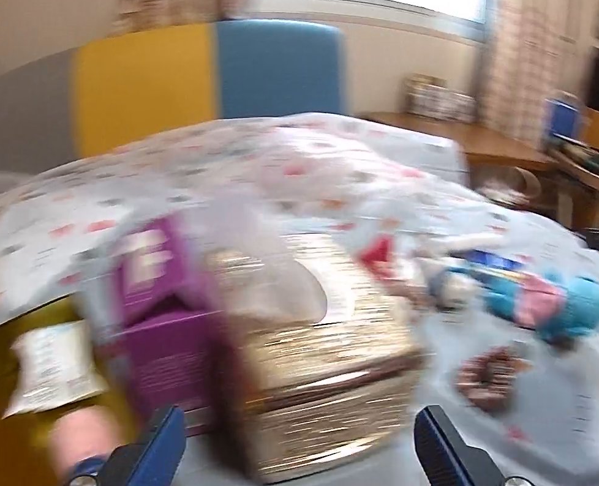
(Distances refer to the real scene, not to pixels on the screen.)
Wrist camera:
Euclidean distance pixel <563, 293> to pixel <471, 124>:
1.28m
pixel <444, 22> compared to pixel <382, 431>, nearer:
pixel <382, 431>
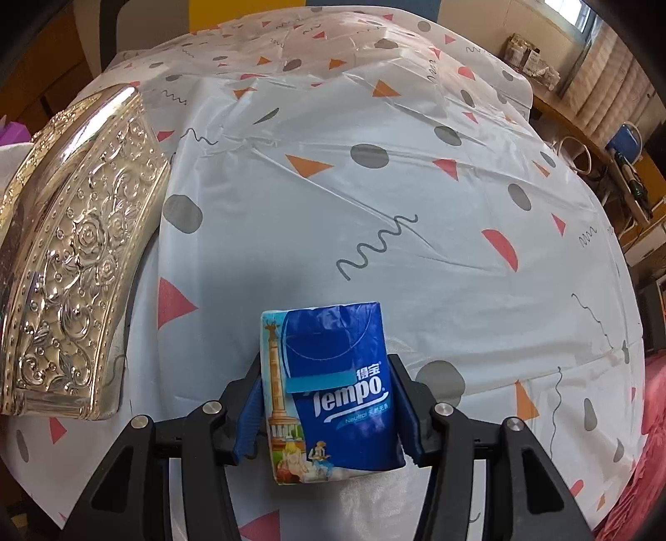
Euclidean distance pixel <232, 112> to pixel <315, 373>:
0.25m
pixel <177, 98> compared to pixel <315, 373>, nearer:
pixel <315, 373>
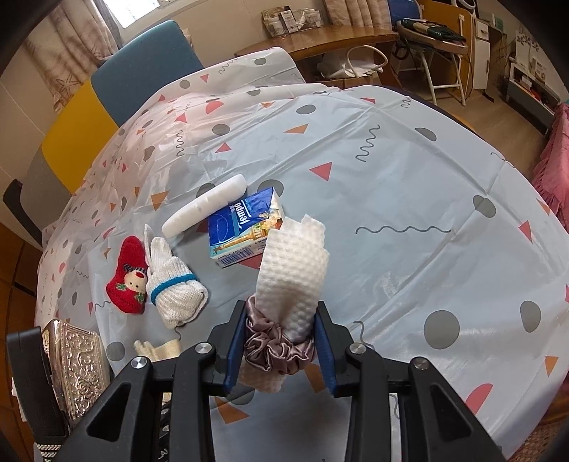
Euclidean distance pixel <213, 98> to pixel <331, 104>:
0.26m
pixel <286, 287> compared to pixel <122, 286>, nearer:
pixel <286, 287>
